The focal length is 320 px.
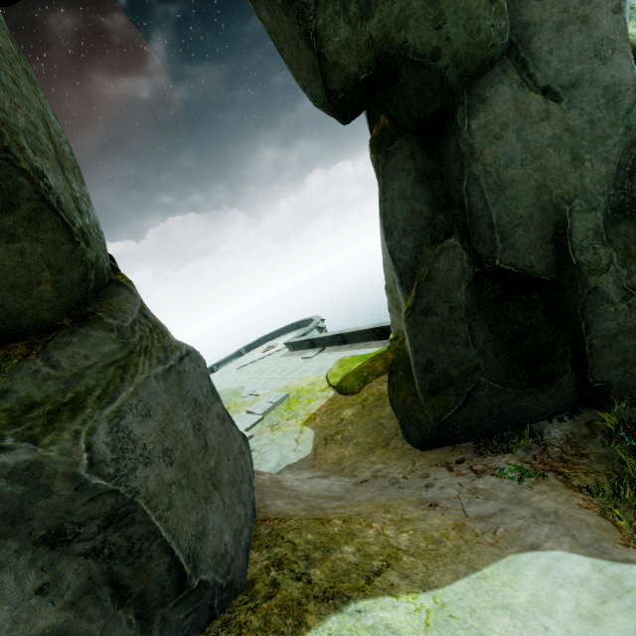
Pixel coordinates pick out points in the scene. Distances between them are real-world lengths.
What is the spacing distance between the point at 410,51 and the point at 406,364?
20.4 feet

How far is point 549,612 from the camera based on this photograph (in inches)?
110

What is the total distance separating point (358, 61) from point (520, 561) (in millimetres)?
6906

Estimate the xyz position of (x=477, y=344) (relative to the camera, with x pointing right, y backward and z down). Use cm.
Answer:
(294, -587, 49)

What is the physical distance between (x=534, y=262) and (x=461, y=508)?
13.4 feet

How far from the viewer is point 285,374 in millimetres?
20984

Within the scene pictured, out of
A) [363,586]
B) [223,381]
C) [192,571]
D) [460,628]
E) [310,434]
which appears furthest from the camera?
[223,381]

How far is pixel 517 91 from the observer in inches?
191

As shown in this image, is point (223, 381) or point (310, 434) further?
point (223, 381)

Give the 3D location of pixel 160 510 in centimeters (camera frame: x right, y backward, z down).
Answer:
(-111, -225, 136)

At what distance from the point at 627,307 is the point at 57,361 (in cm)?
729

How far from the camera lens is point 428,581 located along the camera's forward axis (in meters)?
3.15

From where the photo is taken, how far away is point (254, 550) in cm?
348

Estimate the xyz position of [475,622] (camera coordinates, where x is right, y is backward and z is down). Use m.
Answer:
(1.33, -2.69, 2.58)

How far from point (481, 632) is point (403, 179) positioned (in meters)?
6.22

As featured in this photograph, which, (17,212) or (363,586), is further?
(363,586)

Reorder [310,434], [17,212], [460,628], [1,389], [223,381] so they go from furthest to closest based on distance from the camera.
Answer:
[223,381] > [310,434] > [460,628] > [17,212] > [1,389]

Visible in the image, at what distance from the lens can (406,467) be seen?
6469 mm

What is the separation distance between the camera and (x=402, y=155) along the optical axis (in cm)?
596

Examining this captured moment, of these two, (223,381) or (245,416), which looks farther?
(223,381)

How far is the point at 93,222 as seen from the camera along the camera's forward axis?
3.03 m

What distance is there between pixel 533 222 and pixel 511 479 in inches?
161

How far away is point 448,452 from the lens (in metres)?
6.50
